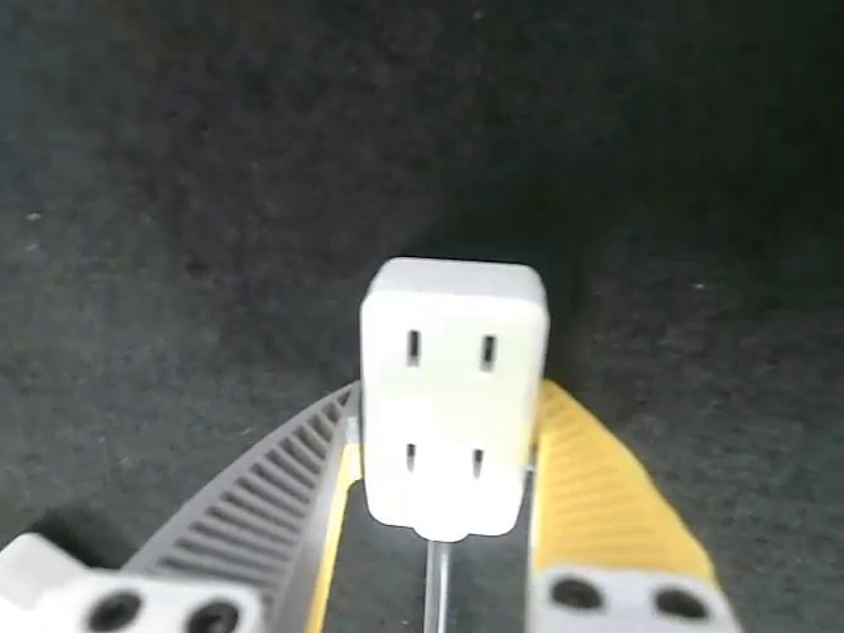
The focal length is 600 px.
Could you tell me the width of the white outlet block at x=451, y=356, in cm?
3.0 cm
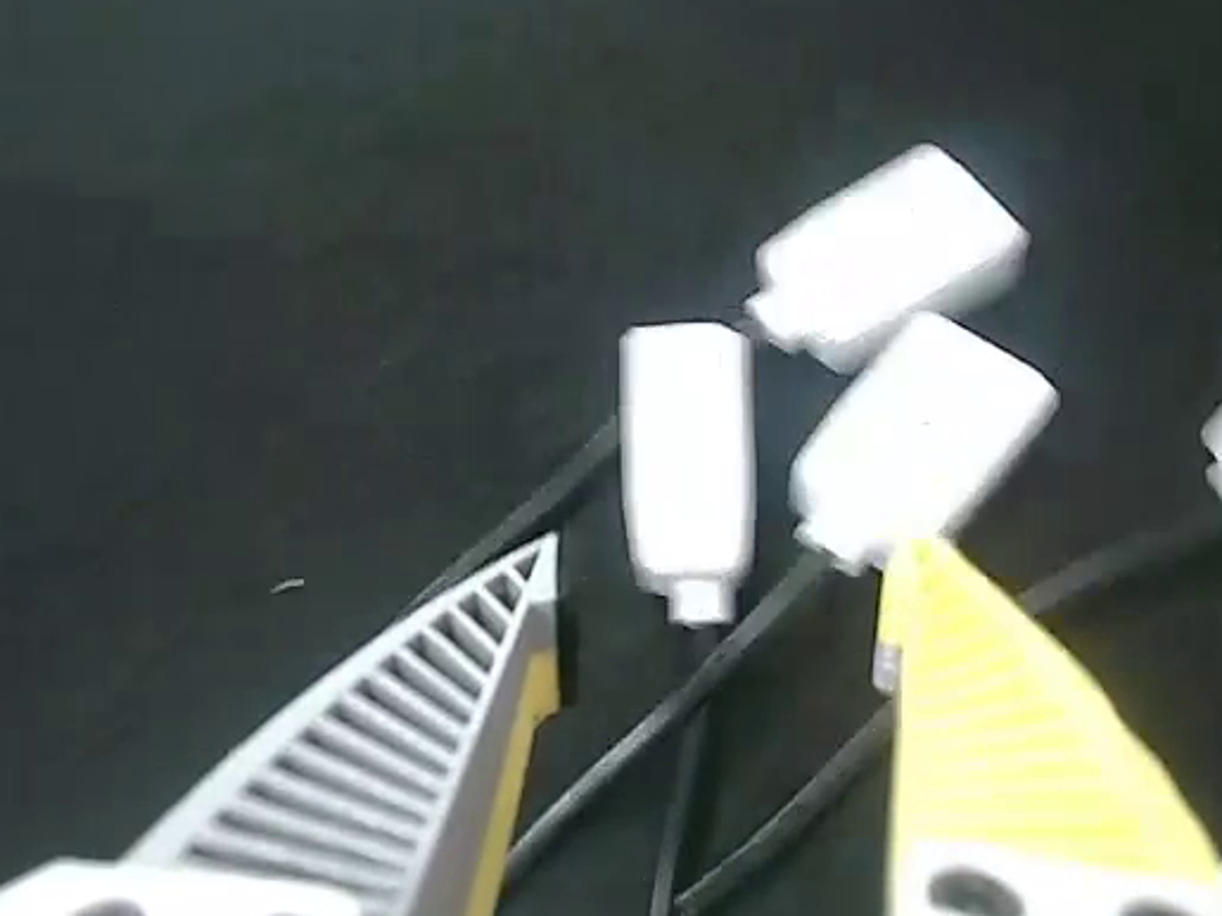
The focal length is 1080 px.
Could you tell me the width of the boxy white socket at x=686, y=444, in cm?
2.6 cm
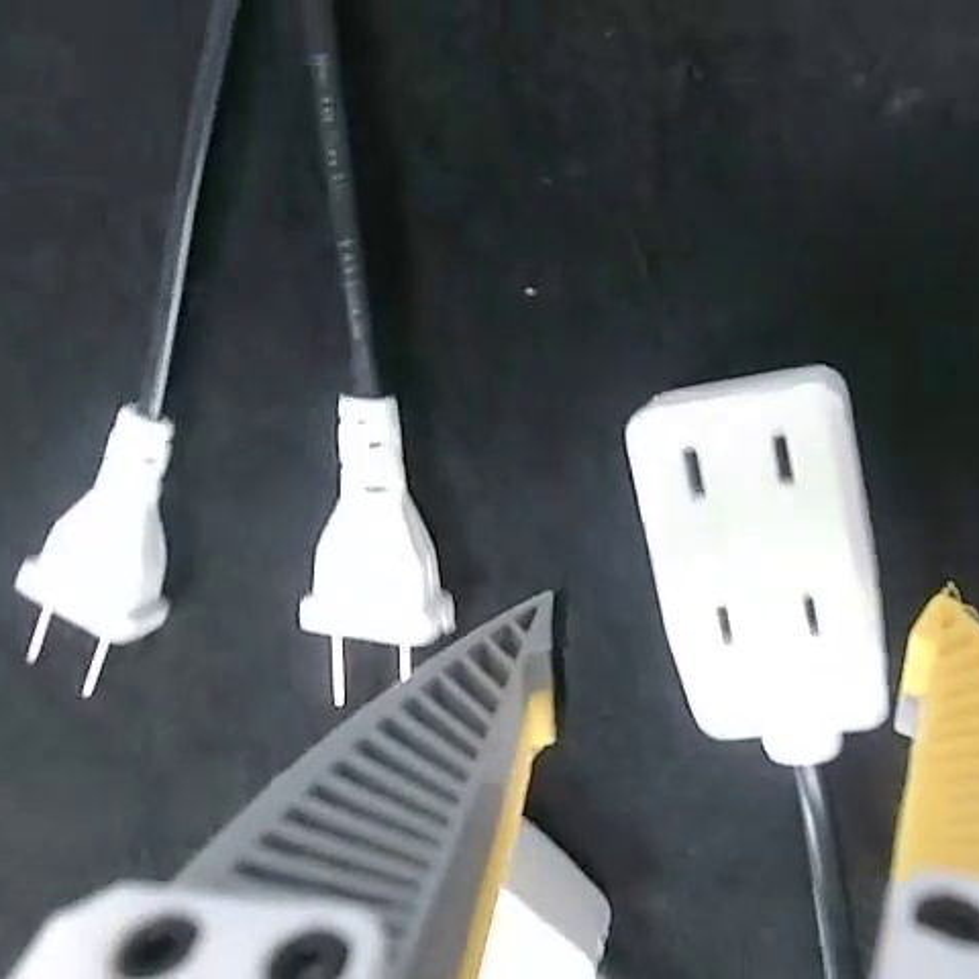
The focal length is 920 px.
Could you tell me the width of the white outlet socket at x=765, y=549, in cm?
3.2 cm
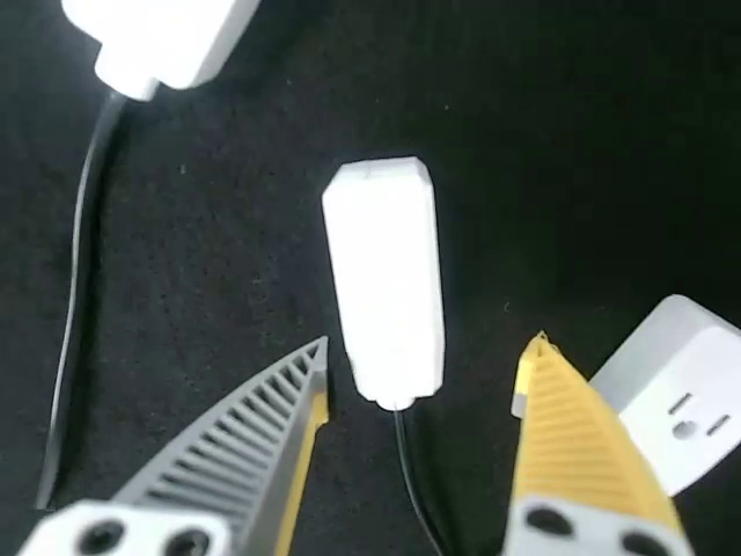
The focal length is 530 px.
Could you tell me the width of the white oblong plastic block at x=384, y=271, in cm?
2.1 cm
